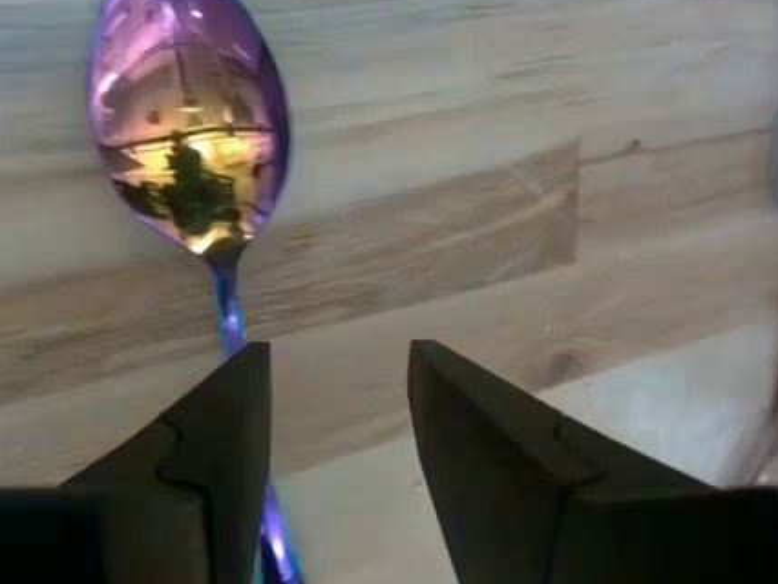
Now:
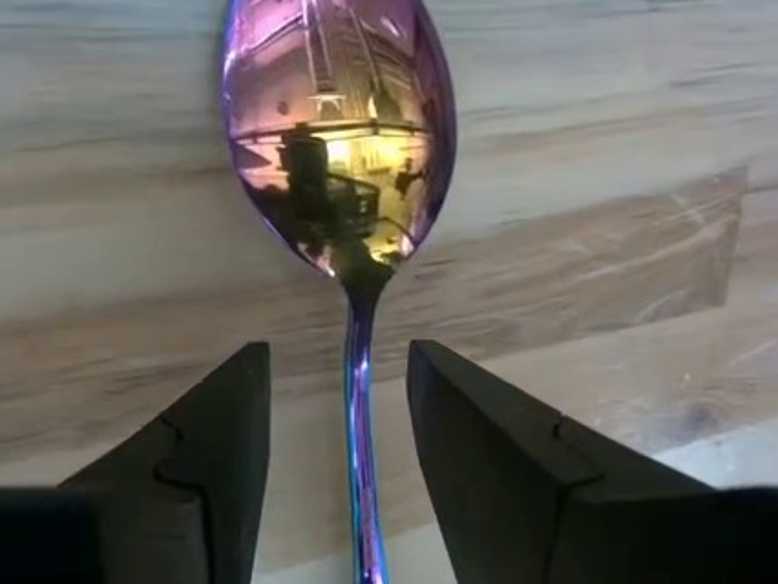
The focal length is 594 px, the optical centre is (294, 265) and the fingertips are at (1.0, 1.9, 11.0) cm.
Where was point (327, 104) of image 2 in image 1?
[192, 115]
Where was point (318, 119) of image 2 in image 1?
[185, 126]
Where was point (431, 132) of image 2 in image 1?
[275, 130]
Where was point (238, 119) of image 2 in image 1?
[114, 130]
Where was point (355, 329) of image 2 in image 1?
[221, 294]
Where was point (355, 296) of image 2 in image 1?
[216, 267]
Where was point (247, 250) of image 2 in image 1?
[131, 235]
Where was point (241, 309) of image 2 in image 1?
[135, 283]
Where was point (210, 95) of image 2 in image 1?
[84, 111]
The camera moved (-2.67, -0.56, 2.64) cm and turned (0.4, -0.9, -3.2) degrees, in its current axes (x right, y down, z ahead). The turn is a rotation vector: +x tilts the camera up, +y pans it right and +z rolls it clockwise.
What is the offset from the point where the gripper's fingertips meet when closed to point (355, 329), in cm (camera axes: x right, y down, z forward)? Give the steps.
Match in image 1: (221, 294)
Lens distortion: small
Without the rotation = (221, 294) rotated by (-0.4, 0.9, 3.2) degrees = (229, 294)
Shift in x = 229 - 355 = -126 px
Pixels from centre = 229 - 294 = -65 px
Depth = (focal length * move right - pixels from centre * move ahead) / shift = (594 * (-2.67) - (-65) * 2.64) / (-126) = (-1585.98 - (-171.6)) / (-126) = -1414.38 / (-126) = 11.2 cm
Right of the camera = (x - centre x) * depth / focal length = (355 - 294) * 11.2 / 594 = 1.2 cm
Down from the camera = (y - centre y) * depth / focal length = (329 - 265) * 11.2 / 594 = 1.2 cm
From the fingertips = (right, down, depth) - fingertips = (1.2, 1.2, 11.2) - (1.0, 1.9, 11.0) = (0.2, -0.7, 0.2) cm
Would closing now pinch that exact spot? maybe
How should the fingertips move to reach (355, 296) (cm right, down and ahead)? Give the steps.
Match in image 1: (216, 267)
Lens distortion: small
Without the rotation = (216, 267) rotated by (-0.4, 0.9, 3.2) degrees = (225, 267)
Shift in x = 225 - 355 = -130 px
Pixels from centre = 225 - 294 = -69 px
Depth = (focal length * move right - pixels from centre * move ahead) / shift = (594 * (-2.67) - (-69) * 2.64) / (-130) = (-1585.98 - (-182.16)) / (-130) = -1403.82 / (-130) = 10.8 cm
Right of the camera = (x - centre x) * depth / focal length = (355 - 294) * 10.8 / 594 = 1.1 cm
Down from the camera = (y - centre y) * depth / focal length = (296 - 265) * 10.8 / 594 = 0.6 cm
From the fingertips = (right, down, depth) - fingertips = (1.1, 0.6, 10.8) - (1.0, 1.9, 11.0) = (0.1, -1.3, -0.2) cm
Would closing now pinch that exact spot? maybe
